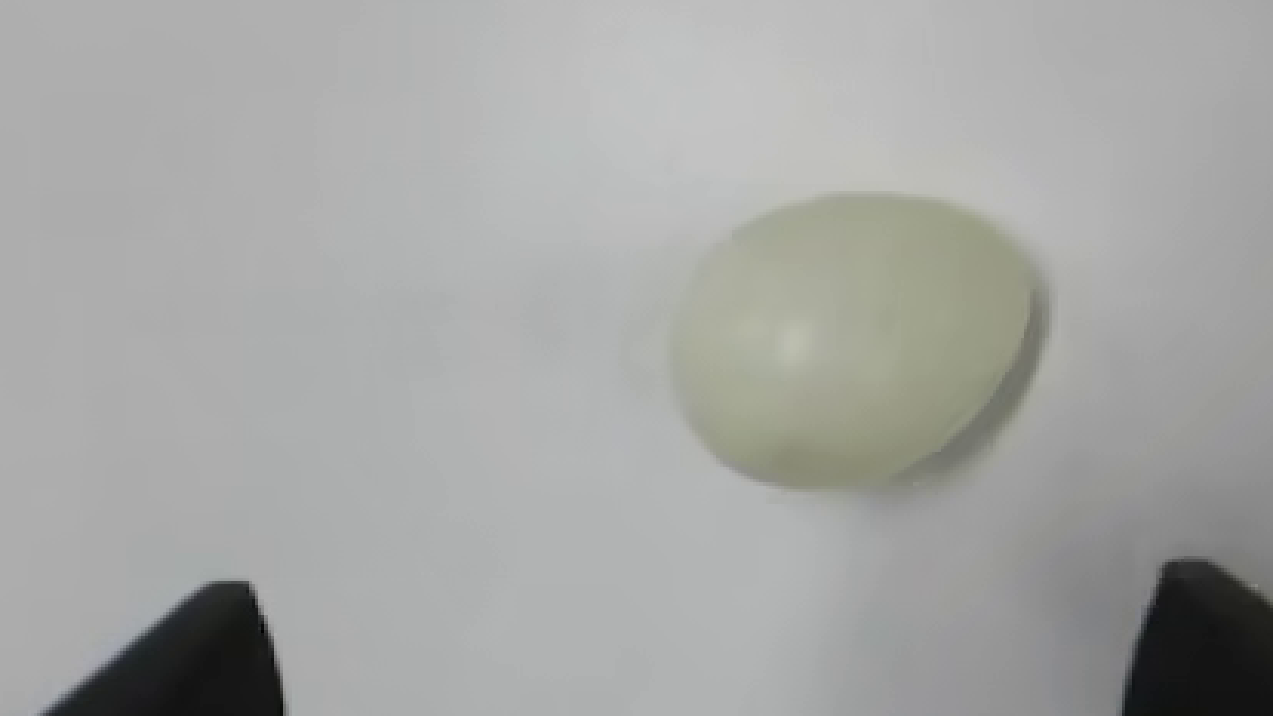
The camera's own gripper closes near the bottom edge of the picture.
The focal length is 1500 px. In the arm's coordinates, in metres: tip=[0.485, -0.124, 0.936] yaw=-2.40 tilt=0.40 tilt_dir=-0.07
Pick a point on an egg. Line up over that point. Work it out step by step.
Egg: pixel (847, 339)
Going straight down, the gripper lands at: (906, 446)
Offset right in the image ≈ -0.009 m
Offset up in the image ≈ 0.017 m
Image right, in the arm's axes = (cos(yaw), sin(yaw)) = (cos(-2.40), sin(-2.40)) = (-0.737, -0.675)
Image up, in the arm's axes = (-sin(yaw), cos(yaw)) = (0.675, -0.737)
Move = offset right × image right + offset up × image up = -0.009 × (-0.737, -0.675) + 0.017 × (0.675, -0.737) = (0.018, -0.006) m
New position = tip + move = (0.485, -0.124) + (0.018, -0.006) = (0.503, -0.130) m
Length of the move = √(0.018² + (-0.006)²) = 0.019 m
Lined up already (within 0.02 m)? 0.019 < 0.02, so yes
